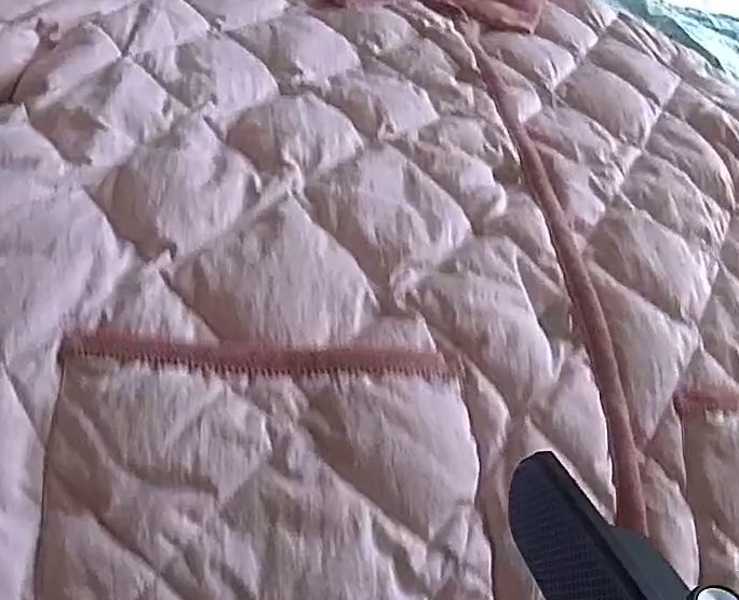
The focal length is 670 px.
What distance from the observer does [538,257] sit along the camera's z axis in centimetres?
30.1

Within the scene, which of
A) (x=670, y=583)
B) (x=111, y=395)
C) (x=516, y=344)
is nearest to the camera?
(x=670, y=583)

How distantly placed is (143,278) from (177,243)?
2.3 cm

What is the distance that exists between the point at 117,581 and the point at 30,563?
0.028m

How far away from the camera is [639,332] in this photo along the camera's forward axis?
284 millimetres

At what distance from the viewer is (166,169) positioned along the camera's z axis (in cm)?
28.2

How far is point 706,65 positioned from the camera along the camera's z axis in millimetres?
530

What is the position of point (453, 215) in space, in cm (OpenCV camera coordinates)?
(3.9, -3.9, 30.5)

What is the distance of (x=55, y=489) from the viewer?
18.5 centimetres

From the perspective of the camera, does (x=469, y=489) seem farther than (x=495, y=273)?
No

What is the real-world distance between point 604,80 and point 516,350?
288 millimetres

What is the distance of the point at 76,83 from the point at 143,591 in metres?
0.261

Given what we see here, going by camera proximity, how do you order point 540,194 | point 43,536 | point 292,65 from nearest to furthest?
1. point 43,536
2. point 540,194
3. point 292,65

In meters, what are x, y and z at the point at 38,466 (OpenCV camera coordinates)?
(-0.103, 0.054, 0.188)

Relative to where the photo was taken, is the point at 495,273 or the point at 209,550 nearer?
the point at 209,550

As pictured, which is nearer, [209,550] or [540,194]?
[209,550]

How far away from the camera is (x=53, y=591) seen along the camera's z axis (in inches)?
6.66

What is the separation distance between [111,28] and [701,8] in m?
0.757

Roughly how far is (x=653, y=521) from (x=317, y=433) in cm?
13.7

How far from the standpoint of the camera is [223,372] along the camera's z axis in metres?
0.221

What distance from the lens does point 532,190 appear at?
0.338 m

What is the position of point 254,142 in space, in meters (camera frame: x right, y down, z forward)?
(-0.054, -0.075, 0.309)

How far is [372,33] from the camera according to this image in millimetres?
425
